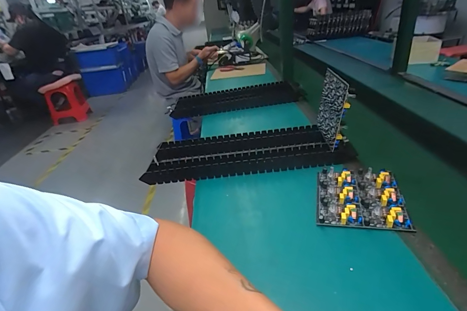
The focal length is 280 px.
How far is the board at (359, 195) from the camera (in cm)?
46.3
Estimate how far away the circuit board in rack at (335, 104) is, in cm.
58.1
